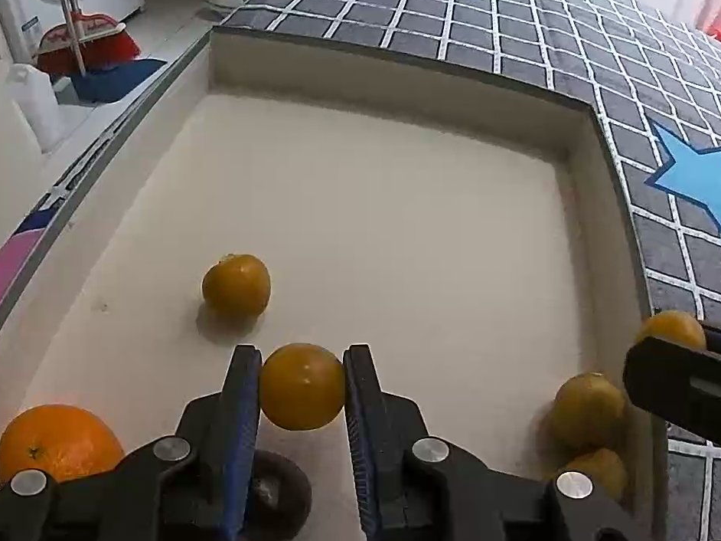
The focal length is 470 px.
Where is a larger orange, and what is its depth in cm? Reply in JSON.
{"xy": [59, 442], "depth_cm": 10.2}
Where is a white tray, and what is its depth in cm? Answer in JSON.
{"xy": [374, 190], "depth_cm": 20.4}
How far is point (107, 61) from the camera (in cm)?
108.4
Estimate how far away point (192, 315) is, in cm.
16.3
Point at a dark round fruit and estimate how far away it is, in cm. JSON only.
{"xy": [275, 494], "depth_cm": 10.6}
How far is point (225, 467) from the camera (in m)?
0.074
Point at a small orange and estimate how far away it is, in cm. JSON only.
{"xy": [303, 393], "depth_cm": 10.8}
